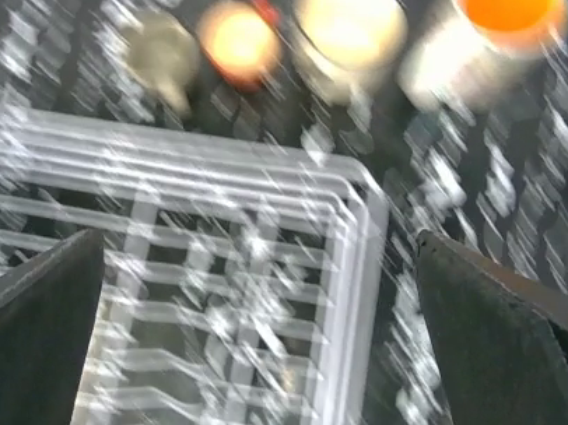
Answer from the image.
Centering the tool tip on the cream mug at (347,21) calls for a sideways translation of 3.1 inches right.
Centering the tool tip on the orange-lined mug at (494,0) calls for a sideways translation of 7.6 inches right.
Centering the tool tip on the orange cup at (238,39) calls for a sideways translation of 0.7 inches left.
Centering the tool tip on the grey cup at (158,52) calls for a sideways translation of 3.7 inches left.
